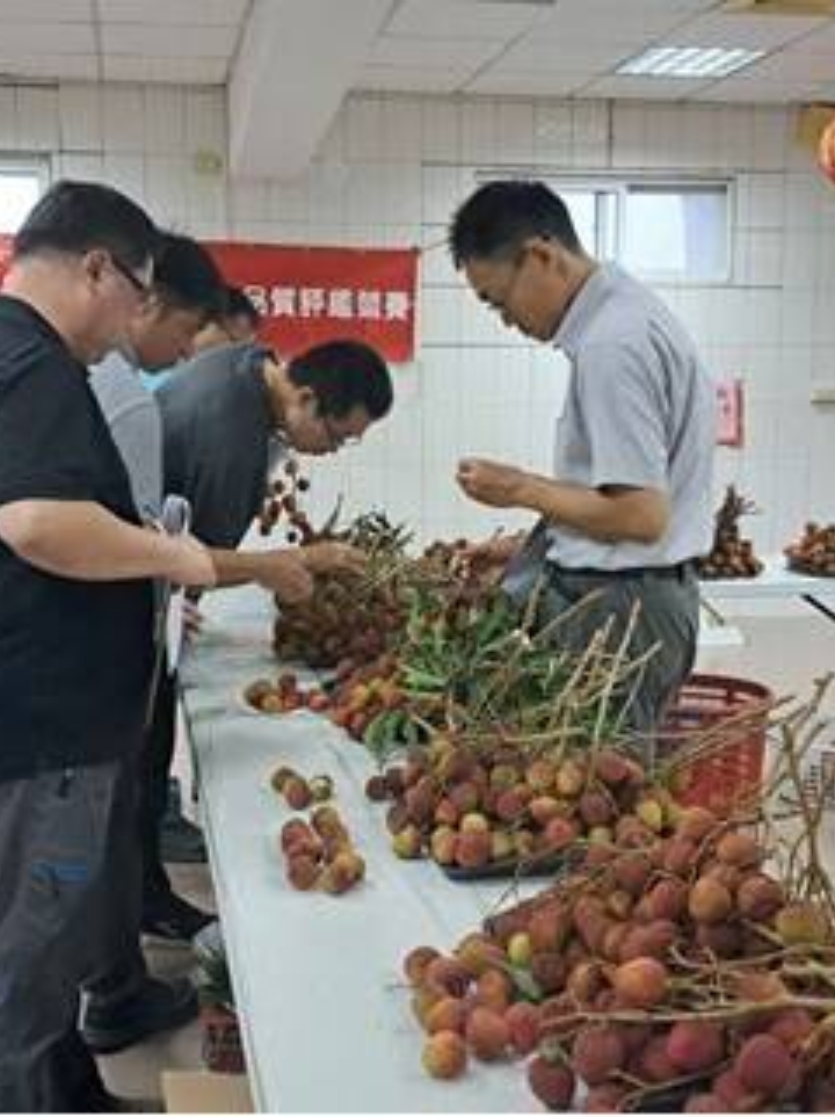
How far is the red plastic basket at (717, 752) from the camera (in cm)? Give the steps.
Edge pixels: (718, 674), (718, 813)
Physical size ~ 36.3 cm
Size in pixels = 813 - 674 = 139 px
Focal length ~ 1360 px
Depth = focal length * physical size / size in pixels = 1360 * 36.3 / 139 = 355.2 cm
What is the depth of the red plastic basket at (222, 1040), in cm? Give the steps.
Edge pixels: (219, 1006), (224, 1074)
Physical size ~ 11.4 cm
Size in pixels = sqrt((224 - 219)**2 + (1074 - 1006)**2) = 68 px
Depth = focal length * physical size / size in pixels = 1360 * 11.4 / 68 = 228.0 cm
